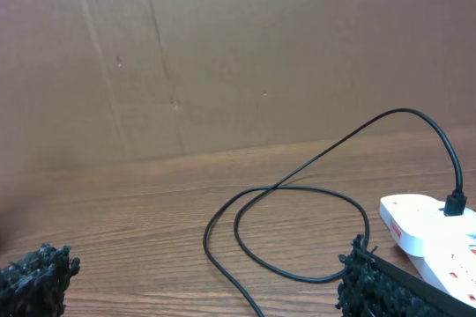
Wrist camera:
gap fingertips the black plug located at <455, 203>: 28 centimeters
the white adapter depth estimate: 26 centimeters
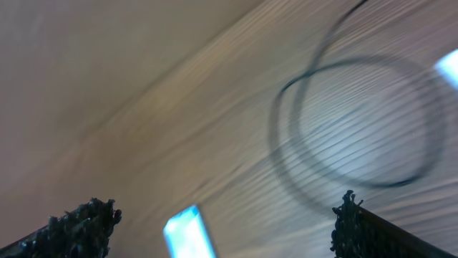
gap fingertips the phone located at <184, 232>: 34 centimeters
